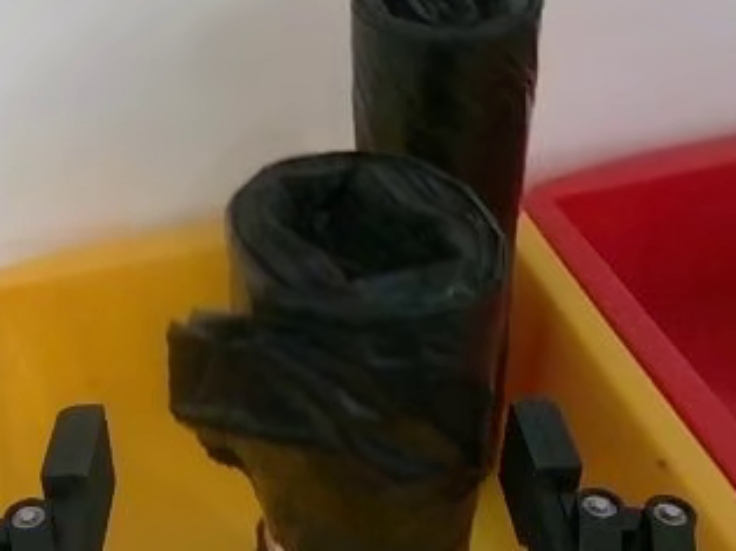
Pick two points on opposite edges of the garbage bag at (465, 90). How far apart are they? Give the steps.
Real size ≈ 4.4 cm
Edges: (353, 81), (534, 97)
Size in the image = √((534 - 353)² + (97 - 81)²) = 182 px
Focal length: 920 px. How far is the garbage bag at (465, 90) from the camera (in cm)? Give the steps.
Depth = focal length · real size / size in the image = 920 · 4.4 / 182 = 22.2 cm
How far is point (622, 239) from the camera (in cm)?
34.9
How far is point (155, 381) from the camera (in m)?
0.36
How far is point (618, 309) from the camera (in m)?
0.29
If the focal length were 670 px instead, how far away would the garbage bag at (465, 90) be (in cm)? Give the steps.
Depth = focal length · real size / size in the image = 670 · 4.4 / 182 = 16.2 cm
